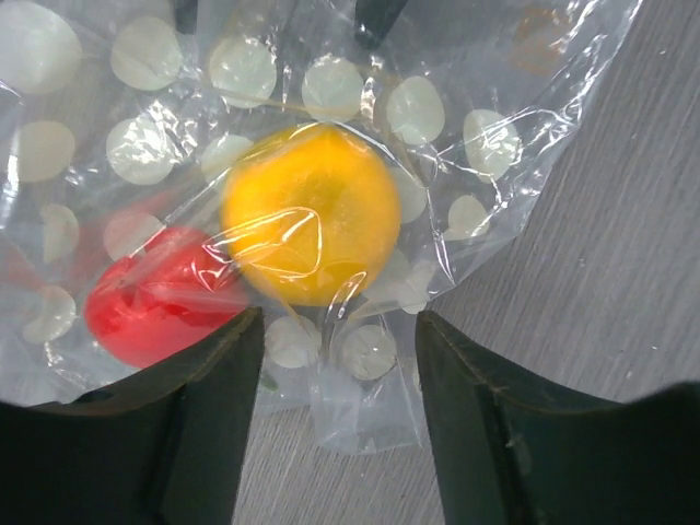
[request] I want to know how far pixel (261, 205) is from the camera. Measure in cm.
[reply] Around 16.4 centimetres.
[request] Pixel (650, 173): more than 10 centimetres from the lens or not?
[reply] Yep.
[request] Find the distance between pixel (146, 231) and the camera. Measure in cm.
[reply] Around 20.7 centimetres.
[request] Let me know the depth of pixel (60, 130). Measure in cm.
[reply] Around 20.1 centimetres.
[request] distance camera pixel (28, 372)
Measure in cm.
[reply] Around 21.7 centimetres.
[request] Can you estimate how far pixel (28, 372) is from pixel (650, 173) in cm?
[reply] Around 34.9 centimetres.
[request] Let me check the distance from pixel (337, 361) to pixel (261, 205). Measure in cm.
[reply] Around 10.4 centimetres.
